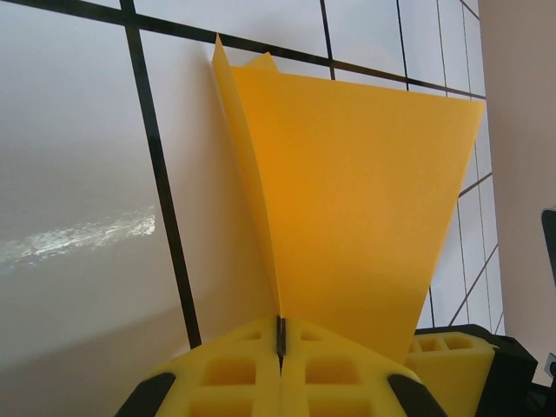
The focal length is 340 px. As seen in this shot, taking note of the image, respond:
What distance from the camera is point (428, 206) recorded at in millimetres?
114

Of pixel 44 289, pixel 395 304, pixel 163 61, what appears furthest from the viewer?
pixel 395 304

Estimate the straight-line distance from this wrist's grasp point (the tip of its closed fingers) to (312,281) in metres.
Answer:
0.026

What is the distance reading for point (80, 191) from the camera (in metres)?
0.079

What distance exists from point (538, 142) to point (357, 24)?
44.4cm

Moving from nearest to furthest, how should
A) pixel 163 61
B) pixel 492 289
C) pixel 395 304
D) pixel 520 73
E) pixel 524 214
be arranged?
1. pixel 163 61
2. pixel 395 304
3. pixel 492 289
4. pixel 520 73
5. pixel 524 214

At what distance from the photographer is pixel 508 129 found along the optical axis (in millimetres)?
499

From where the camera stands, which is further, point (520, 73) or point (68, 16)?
point (520, 73)

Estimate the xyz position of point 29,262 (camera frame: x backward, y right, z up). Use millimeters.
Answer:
(-71, -52, -11)

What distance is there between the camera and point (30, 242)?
7.1 cm

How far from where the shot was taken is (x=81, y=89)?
8.0cm

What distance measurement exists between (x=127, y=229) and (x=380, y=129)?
0.081m

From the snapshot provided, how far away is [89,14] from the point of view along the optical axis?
8.2cm

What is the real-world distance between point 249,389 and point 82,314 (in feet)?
0.147

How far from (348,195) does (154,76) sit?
2.68 inches

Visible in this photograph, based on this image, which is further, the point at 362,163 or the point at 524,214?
the point at 524,214

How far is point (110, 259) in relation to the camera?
8.3 centimetres

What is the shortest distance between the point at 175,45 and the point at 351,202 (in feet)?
0.235

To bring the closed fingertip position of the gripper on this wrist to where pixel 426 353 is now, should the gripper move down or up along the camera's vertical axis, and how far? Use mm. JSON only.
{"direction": "down", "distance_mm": 24}

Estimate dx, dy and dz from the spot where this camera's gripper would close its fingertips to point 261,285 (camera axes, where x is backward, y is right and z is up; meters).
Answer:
(-0.029, -0.007, 0.007)

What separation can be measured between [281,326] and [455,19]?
390mm

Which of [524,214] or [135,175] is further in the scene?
[524,214]

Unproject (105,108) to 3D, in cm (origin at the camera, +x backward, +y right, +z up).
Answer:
(-8.4, -4.2, 2.5)

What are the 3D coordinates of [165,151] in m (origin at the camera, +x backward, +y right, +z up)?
(-0.096, -0.031, 0.016)

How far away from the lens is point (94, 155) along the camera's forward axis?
82mm

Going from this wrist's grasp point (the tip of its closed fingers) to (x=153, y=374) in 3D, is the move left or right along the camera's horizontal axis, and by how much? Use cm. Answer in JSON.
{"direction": "left", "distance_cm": 2.4}

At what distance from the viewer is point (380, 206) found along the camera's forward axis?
0.114 meters
